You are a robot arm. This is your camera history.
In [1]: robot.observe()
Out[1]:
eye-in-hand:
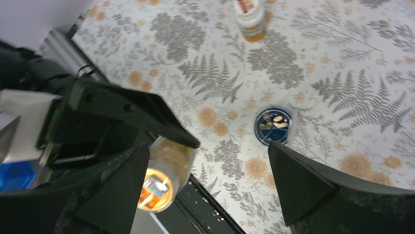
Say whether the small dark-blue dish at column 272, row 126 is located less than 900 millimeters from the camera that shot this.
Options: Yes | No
Yes
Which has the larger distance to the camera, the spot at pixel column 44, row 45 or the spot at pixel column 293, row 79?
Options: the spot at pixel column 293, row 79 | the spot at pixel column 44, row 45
the spot at pixel column 44, row 45
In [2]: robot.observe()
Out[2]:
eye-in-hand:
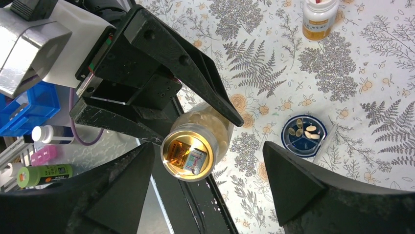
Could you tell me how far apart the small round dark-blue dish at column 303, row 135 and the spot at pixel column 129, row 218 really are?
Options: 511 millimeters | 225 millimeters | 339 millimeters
339 millimeters
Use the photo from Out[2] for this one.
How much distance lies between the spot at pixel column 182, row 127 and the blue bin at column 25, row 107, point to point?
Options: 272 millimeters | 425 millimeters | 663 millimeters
663 millimeters
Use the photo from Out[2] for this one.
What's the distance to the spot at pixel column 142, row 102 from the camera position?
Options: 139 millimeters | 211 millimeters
211 millimeters
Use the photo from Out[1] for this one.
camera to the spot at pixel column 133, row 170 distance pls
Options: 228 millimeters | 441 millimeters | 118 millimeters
118 millimeters
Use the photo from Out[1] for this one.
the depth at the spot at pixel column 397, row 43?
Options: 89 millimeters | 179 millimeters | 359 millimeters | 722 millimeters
359 millimeters
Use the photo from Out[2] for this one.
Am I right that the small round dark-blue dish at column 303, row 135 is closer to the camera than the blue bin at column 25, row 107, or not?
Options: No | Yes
Yes
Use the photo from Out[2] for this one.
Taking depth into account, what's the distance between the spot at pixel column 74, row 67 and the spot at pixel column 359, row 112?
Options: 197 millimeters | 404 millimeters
404 millimeters
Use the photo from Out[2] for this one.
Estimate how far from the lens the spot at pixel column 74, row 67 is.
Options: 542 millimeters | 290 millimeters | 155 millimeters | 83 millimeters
155 millimeters
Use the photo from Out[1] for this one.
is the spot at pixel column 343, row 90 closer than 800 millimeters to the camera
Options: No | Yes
Yes
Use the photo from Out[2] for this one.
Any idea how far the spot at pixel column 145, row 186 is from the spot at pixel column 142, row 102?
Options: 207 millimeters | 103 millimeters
103 millimeters
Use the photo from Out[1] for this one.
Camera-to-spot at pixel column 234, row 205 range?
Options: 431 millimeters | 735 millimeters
431 millimeters
